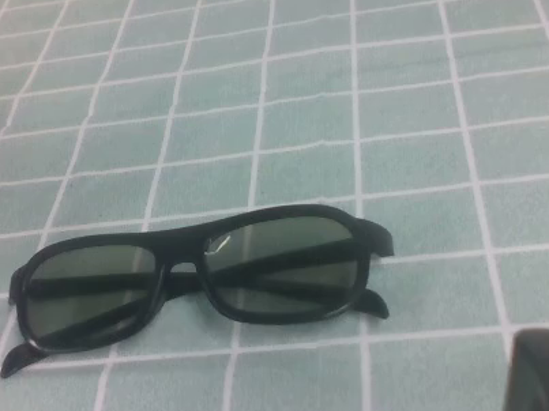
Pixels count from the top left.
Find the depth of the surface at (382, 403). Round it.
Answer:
28 centimeters
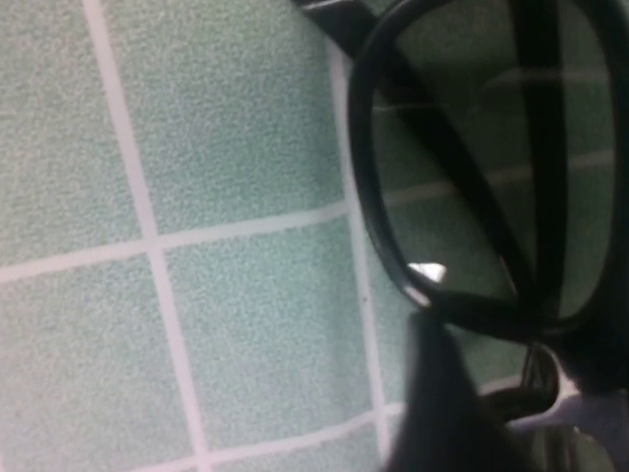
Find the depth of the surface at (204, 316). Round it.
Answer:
12 centimeters
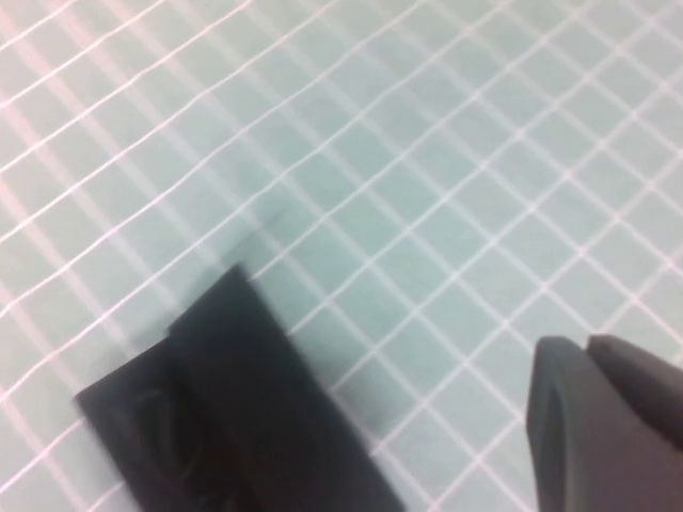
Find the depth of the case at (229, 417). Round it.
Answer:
40 centimeters
